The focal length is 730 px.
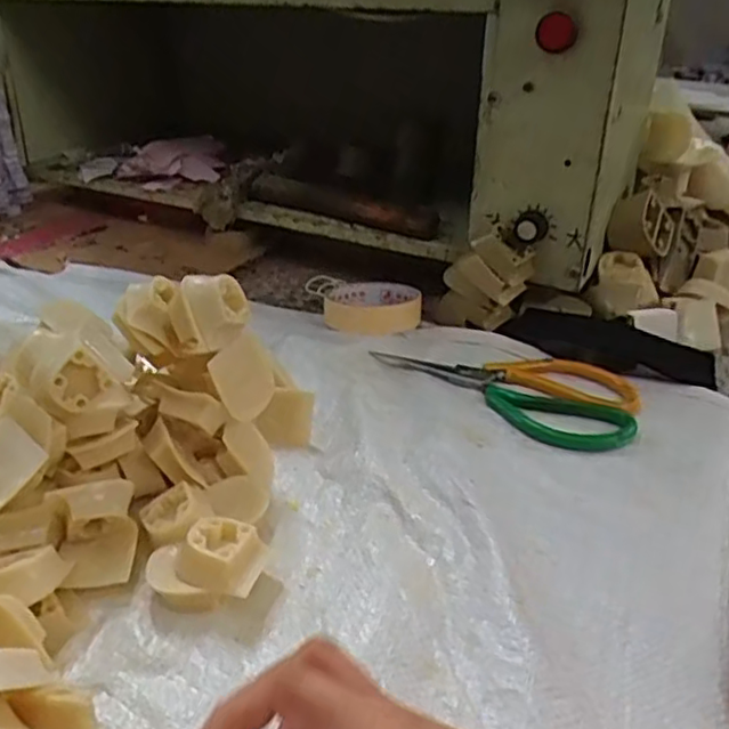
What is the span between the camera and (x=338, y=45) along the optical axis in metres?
0.758

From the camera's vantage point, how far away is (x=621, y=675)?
34.8cm

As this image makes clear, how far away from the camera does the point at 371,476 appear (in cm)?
44.8

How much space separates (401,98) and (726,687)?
2.015 feet

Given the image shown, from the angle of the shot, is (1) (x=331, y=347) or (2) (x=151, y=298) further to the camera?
(1) (x=331, y=347)

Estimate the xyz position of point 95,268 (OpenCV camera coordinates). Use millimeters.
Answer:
(-264, -94, 698)

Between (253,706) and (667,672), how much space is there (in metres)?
0.199

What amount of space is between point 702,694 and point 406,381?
275mm

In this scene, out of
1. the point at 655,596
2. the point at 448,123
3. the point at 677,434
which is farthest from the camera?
the point at 448,123

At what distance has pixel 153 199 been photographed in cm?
79.6

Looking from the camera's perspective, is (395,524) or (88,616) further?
(395,524)

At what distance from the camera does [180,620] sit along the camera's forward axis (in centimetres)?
35.8

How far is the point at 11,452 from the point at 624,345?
444 millimetres

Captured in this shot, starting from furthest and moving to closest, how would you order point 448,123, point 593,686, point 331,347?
point 448,123
point 331,347
point 593,686

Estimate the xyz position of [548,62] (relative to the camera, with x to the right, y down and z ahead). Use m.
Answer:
(0.134, -0.221, 0.532)

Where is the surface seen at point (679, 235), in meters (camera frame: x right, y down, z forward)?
(0.291, -0.120, 0.691)

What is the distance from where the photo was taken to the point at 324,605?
0.371 m

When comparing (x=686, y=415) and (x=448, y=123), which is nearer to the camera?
(x=686, y=415)

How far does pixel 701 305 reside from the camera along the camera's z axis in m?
0.633

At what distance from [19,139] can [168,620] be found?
71.4 cm

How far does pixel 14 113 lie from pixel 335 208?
44.6 centimetres

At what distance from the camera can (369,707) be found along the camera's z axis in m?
0.265

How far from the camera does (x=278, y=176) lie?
73.9 centimetres
